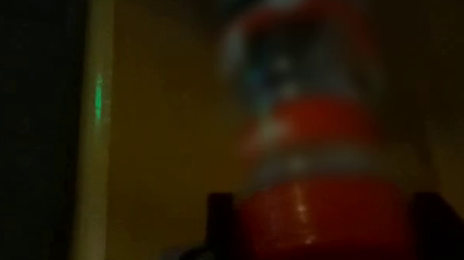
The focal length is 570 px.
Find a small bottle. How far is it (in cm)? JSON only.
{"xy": [326, 249], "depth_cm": 14.1}
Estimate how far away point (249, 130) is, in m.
0.171
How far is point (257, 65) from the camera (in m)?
0.176
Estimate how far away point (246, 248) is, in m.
0.150
